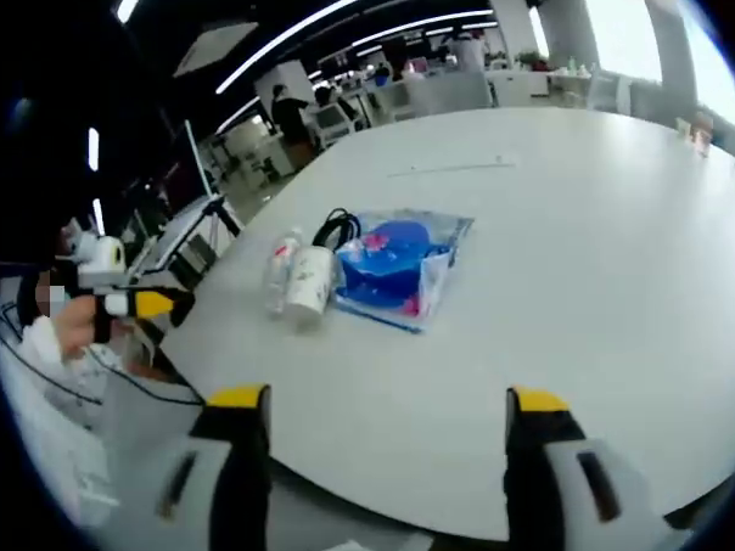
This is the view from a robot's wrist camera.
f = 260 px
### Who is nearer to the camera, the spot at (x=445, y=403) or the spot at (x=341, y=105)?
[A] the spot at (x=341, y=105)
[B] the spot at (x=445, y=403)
B

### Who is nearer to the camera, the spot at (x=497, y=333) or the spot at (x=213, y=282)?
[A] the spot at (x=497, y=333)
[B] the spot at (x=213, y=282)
A

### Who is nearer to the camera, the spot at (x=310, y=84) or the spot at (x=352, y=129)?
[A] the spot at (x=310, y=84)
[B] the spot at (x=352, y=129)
B

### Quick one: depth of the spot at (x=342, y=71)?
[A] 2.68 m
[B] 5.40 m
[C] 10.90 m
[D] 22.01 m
A

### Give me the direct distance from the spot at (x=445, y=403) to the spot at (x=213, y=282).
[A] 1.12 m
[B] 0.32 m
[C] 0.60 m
C

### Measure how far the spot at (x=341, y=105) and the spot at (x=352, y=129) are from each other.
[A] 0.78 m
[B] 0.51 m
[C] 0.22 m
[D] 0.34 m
D

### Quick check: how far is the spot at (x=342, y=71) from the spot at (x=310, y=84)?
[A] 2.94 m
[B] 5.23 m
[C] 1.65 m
A

